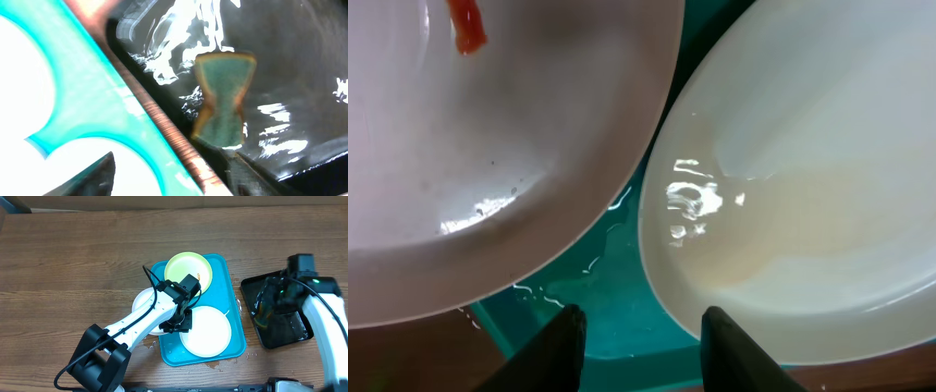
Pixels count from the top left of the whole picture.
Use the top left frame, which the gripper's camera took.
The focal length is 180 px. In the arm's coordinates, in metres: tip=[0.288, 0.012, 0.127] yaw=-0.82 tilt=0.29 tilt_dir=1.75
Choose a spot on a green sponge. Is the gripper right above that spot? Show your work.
Green sponge: at (223, 103)
Spot straight below the gripper: (198, 100)
Error right in the image ≈ 0.029 m
Error up in the image ≈ 0.000 m
Image right, in the arm's axes = (cos(yaw), sin(yaw)) = (cos(-0.82), sin(-0.82)) = (0.682, -0.731)
Image up, in the arm's axes = (-sin(yaw), cos(yaw)) = (0.731, 0.682)
Move = error right × image right + error up × image up = 0.029 × (0.682, -0.731) + 0.000 × (0.731, 0.682) = (0.020, -0.021) m
Target = tip + move = (0.288, 0.012) + (0.020, -0.021) = (0.308, -0.009) m
Length of the move = √(0.020² + (-0.021)²) = 0.029 m
Lined up (within 0.02 m)? 0.029 ≥ 0.02, so no
